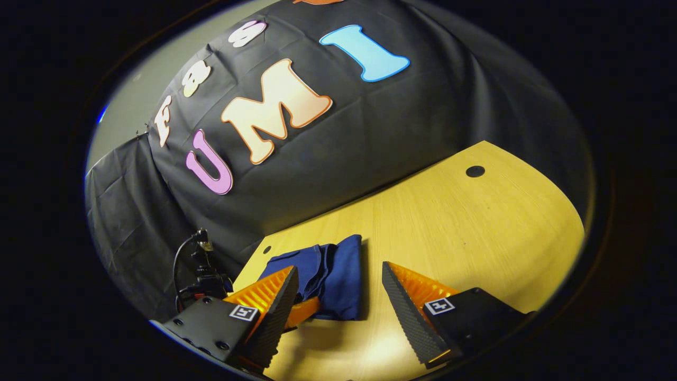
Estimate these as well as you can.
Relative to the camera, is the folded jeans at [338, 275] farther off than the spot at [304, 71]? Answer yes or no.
no
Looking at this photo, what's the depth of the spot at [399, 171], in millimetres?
I'd say 541 mm.
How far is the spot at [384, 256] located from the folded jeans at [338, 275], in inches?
Roughly 4.4 in in a straight line.
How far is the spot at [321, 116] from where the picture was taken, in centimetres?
47.6 cm, roughly.
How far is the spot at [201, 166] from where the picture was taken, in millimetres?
I'd say 616 mm.
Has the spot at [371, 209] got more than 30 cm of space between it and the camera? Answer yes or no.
yes
